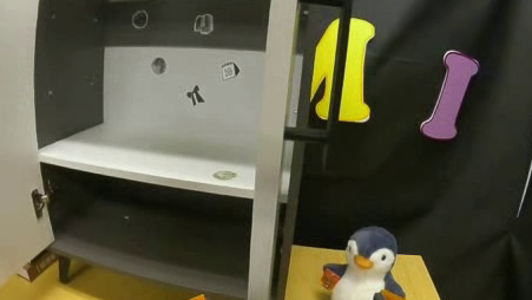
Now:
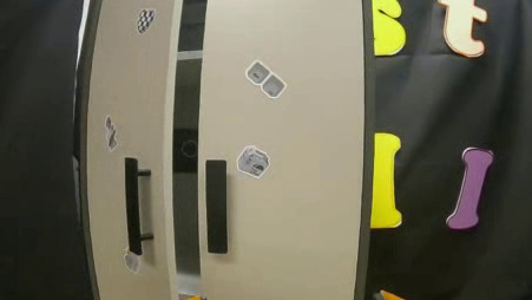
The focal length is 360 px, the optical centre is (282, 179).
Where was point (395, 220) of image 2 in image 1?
[363, 114]
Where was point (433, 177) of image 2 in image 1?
[408, 75]
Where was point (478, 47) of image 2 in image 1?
out of view
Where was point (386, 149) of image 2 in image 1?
[359, 36]
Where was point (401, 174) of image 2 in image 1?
[373, 65]
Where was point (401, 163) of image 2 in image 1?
[374, 53]
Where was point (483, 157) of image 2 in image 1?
[466, 65]
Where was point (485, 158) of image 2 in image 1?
[469, 67]
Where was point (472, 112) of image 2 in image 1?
[459, 16]
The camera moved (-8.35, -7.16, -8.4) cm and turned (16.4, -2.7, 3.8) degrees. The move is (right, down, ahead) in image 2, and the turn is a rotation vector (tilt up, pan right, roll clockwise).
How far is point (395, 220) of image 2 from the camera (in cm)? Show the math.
In image 1: (363, 114)
Lens distortion: too large to triangulate
Estimated depth ≈ 105.7 cm
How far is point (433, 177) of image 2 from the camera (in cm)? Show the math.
In image 1: (408, 75)
Lens distortion: too large to triangulate
Estimated depth ≈ 103.4 cm
